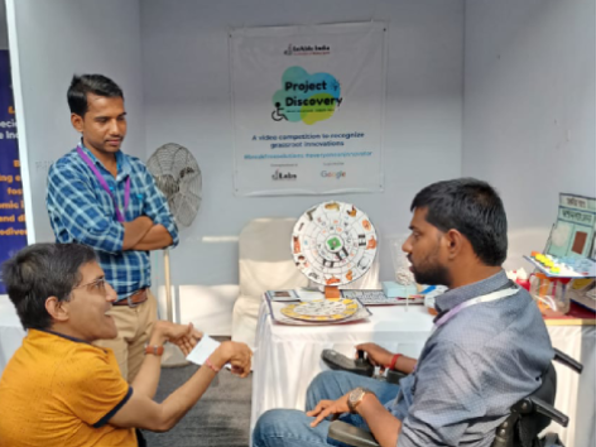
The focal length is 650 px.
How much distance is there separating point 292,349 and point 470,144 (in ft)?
10.0

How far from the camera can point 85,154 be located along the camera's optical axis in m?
2.52

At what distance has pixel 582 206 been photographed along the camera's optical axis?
3.24 meters

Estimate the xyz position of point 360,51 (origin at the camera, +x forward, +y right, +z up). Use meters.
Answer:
(5.23, 0.48, 1.33)

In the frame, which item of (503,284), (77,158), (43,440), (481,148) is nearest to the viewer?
(43,440)

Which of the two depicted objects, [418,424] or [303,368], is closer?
[418,424]

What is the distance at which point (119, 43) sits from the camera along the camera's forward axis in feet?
14.1

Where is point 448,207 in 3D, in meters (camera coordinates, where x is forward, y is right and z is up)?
(1.80, 0.41, 0.04)

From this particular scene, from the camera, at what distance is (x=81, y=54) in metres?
3.42

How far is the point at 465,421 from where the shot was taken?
5.28 ft

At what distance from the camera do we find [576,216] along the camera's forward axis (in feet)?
10.7

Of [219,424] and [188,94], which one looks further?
[188,94]

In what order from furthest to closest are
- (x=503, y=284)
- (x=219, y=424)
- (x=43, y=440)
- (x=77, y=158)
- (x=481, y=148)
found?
(x=481, y=148) → (x=219, y=424) → (x=77, y=158) → (x=503, y=284) → (x=43, y=440)

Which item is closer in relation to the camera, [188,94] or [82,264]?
[82,264]

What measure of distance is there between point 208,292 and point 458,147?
2.34 metres

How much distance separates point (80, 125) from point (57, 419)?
139 cm

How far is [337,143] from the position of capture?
5.29 meters

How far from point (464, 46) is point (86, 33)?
302 centimetres

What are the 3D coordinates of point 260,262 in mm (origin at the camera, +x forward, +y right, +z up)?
(4993, -291, -302)

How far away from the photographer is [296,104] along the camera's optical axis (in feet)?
17.2

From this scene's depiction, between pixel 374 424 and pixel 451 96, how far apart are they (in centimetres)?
406

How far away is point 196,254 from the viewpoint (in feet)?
17.3

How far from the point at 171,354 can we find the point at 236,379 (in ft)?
2.19
